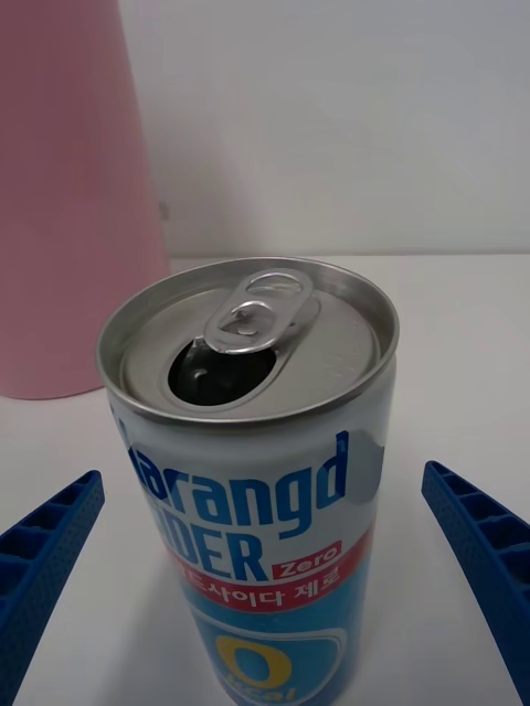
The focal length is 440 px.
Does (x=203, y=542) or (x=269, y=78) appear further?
(x=269, y=78)

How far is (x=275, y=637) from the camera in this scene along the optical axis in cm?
9.4

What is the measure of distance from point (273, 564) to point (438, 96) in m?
0.37

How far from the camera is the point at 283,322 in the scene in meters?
0.08

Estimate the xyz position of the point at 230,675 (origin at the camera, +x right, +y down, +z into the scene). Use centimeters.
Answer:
(-0.8, 8.7, 11.7)

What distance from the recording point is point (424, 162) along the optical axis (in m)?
0.36

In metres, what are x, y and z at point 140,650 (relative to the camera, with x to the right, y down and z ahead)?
(-0.042, 0.104, 0.152)

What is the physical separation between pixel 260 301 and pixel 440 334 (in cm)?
24.5

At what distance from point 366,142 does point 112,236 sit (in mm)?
231

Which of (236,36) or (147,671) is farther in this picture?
(236,36)

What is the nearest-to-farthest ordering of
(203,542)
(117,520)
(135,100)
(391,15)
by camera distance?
(203,542) → (117,520) → (135,100) → (391,15)

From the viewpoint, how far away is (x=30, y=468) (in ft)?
0.74

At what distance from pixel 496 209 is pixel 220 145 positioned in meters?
0.24

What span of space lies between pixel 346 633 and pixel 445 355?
20.4cm

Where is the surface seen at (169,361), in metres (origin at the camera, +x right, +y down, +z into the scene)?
(-0.016, 0.001, 0.077)

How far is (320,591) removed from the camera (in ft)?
0.29

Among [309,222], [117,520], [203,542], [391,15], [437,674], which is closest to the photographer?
[203,542]

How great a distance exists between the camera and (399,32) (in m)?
0.31

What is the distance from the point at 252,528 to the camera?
0.230 ft

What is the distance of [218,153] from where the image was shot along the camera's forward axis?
14.67 inches

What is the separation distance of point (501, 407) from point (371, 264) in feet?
0.65

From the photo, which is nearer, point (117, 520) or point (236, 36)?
point (117, 520)

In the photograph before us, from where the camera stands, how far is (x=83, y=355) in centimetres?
25.9
